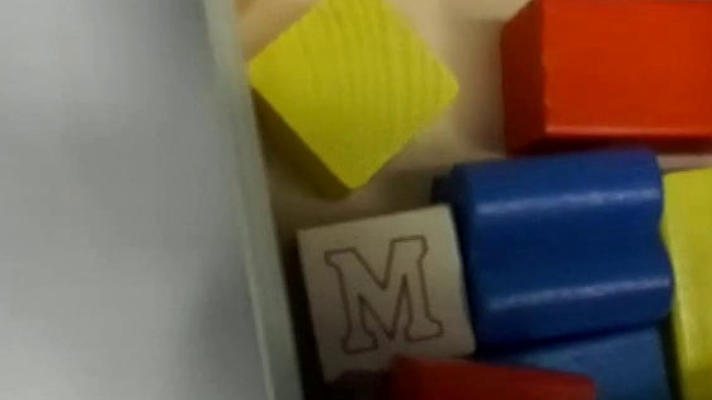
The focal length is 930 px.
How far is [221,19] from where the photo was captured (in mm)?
158

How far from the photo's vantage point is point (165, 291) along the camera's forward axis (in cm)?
20.3

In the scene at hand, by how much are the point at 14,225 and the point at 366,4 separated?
8.5 centimetres

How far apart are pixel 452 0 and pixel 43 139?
3.64 inches

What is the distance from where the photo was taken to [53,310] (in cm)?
20.0

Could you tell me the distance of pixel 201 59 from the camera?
0.21 m

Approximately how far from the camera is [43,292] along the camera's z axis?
20.0 centimetres

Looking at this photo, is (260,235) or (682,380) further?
(682,380)

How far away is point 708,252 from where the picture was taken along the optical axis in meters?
0.19

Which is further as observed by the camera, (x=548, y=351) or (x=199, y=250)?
(x=199, y=250)

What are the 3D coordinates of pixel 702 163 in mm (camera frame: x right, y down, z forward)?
(78, -8, 204)

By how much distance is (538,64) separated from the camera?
188 mm

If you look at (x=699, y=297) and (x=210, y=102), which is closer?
(x=699, y=297)

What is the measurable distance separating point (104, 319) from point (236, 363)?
1.13 inches

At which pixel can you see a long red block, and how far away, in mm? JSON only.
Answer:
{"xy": [668, 67], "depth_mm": 190}

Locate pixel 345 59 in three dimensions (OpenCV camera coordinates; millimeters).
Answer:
(-2, -27, 186)

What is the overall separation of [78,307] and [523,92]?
0.341 feet

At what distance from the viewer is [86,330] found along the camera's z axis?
200 mm

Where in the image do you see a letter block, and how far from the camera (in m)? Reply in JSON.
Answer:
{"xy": [383, 291], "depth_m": 0.180}
